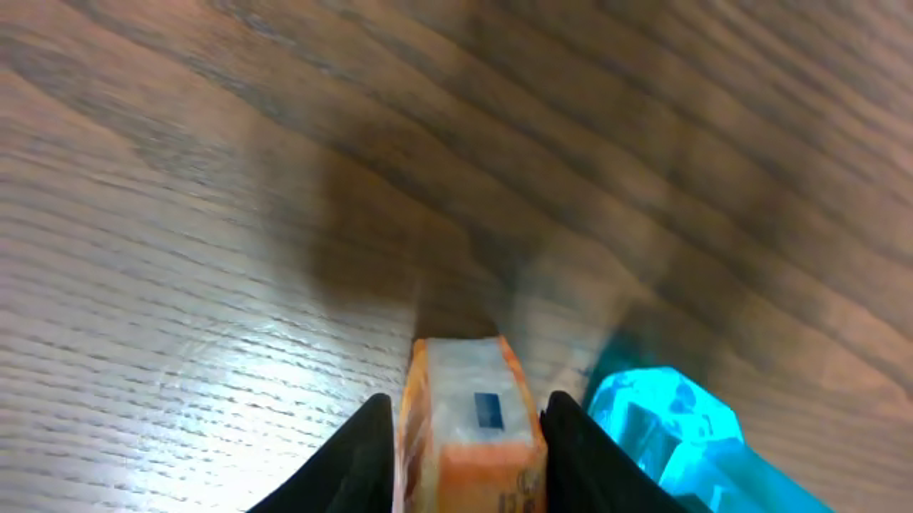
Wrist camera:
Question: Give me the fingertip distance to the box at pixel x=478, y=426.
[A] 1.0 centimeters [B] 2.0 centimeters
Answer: [B]

